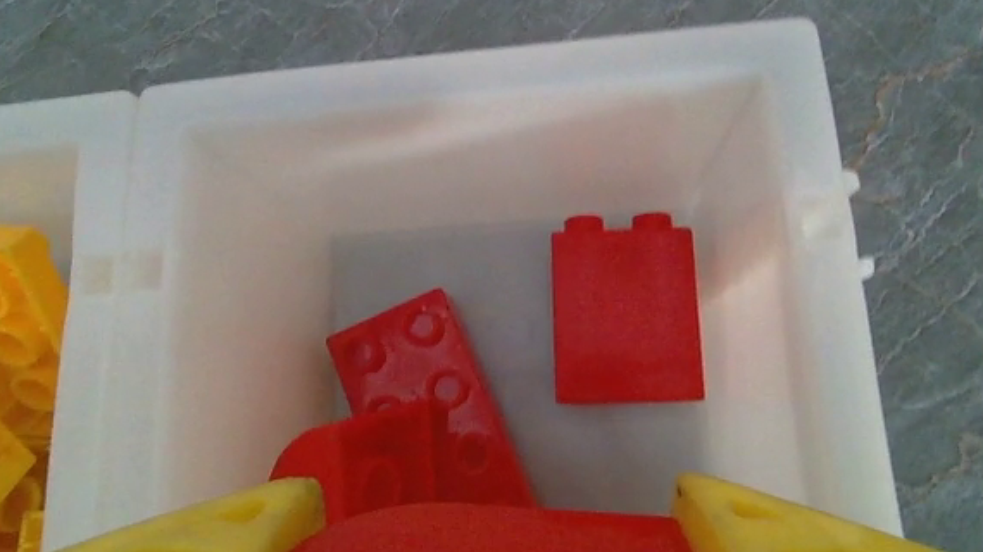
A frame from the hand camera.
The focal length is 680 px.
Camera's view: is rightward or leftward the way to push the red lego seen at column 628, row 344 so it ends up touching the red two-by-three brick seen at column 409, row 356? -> Leftward
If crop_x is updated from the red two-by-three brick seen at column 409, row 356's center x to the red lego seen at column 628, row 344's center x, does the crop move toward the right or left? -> Right
